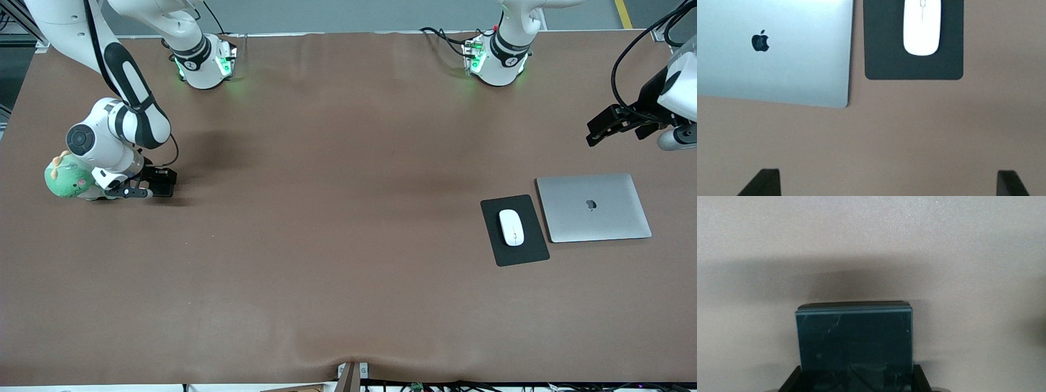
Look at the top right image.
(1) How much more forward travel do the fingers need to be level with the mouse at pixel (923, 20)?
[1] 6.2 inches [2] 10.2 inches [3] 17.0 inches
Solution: 3
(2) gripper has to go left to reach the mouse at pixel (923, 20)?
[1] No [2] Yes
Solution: 1
